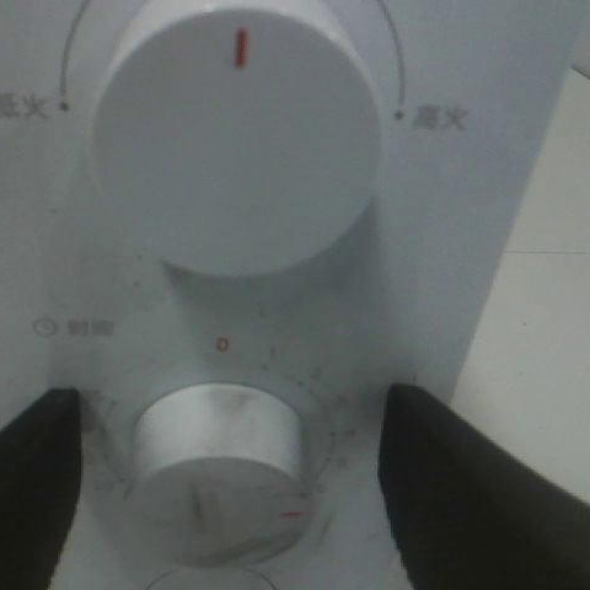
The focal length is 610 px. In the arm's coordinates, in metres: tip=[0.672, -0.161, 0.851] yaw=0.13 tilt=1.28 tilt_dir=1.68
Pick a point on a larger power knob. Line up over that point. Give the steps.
Larger power knob: pixel (237, 137)
Where the gripper would land: (231, 430)
Error right in the picture: about -0.004 m
Error up in the picture: about -0.005 m, after correcting for the viewing angle (in raw pixels, the point is above the landing spot)
Picture right, in the arm's axes = (cos(yaw), sin(yaw)) = (cos(0.13), sin(0.13)) = (0.992, 0.130)
Picture up, in the arm's axes = (-sin(yaw), cos(yaw)) = (-0.130, 0.992)
Move = error right * picture right + error up * picture up = -0.004 * (0.992, 0.130) + (-0.005) * (-0.130, 0.992) = (-0.003, -0.005) m
Goal = tip + move = (0.672, -0.161) + (-0.003, -0.005) = (0.669, -0.166) m
Length of the move = sqrt((-0.003)^2 + (-0.005)^2) = 0.006 m
Lined up already (within 0.02 m)? 0.006 < 0.02, so yes
